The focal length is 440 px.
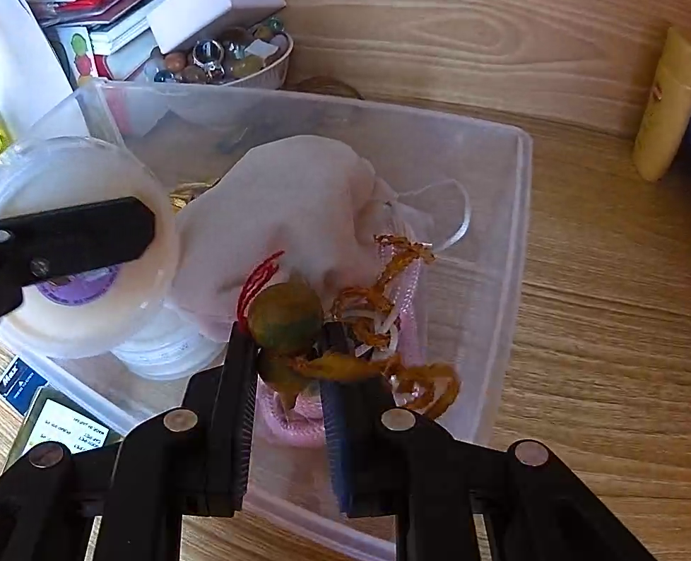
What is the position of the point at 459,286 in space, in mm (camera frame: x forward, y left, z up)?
(208, -55, -4)

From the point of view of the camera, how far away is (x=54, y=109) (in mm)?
203

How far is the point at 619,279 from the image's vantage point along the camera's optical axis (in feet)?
0.665

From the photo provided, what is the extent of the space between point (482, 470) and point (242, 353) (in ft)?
0.196

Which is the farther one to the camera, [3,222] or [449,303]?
[449,303]

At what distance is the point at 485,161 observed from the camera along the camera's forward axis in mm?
177

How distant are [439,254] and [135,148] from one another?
0.212 m

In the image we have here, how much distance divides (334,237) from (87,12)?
242 millimetres

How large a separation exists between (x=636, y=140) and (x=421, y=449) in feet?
0.940

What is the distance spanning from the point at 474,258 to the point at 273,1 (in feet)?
0.726

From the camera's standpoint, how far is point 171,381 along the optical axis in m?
0.182

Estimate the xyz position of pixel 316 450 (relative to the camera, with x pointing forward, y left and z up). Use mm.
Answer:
(164, 10, -67)

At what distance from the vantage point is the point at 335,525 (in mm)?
85

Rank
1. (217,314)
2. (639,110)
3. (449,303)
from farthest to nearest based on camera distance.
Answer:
(639,110) → (449,303) → (217,314)

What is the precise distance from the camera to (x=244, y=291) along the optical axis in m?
0.118

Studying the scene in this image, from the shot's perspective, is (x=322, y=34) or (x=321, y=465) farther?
(x=322, y=34)

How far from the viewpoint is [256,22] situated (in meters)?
0.271

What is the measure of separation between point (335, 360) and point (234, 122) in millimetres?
163

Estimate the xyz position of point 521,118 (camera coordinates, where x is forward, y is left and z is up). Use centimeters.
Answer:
(29.0, -13.4, 11.5)

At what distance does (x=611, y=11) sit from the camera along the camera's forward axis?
20.8cm

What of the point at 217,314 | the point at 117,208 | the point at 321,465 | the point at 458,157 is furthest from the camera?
the point at 458,157

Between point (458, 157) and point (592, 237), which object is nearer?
point (458, 157)

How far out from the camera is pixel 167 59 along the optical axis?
0.253 m
